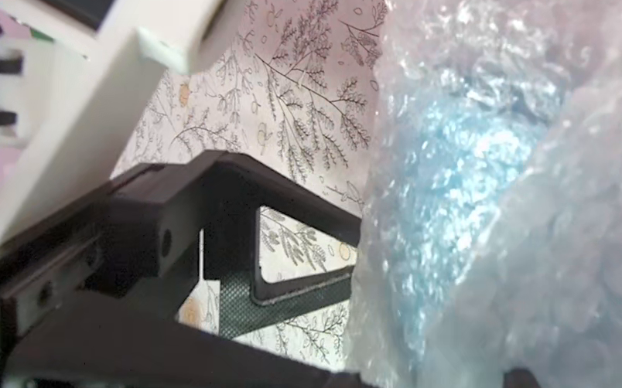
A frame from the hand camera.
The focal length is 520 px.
(1) Which has the larger distance to the camera, the surface at (x=173, y=262) or the surface at (x=313, y=62)?
a. the surface at (x=313, y=62) b. the surface at (x=173, y=262)
Solution: a
(2) Which has the larger distance to the camera, the surface at (x=58, y=29) or the surface at (x=363, y=137)?
a. the surface at (x=363, y=137) b. the surface at (x=58, y=29)
Solution: a
(3) So is the surface at (x=78, y=234) further from the camera than 300 mm, would you say?
a. No b. Yes
Solution: a
(4) What's the spatial distance between the surface at (x=165, y=222) and the surface at (x=100, y=227)?
Solution: 15 mm.
(5) How long would a straight line from the surface at (x=363, y=137) to the surface at (x=173, y=262) be?
a. 211 mm b. 662 mm c. 374 mm d. 119 mm
Solution: d
(6) Tell me the distance from the viewpoint to the surface at (x=100, y=227).
a. 236 mm b. 366 mm c. 153 mm
Solution: c
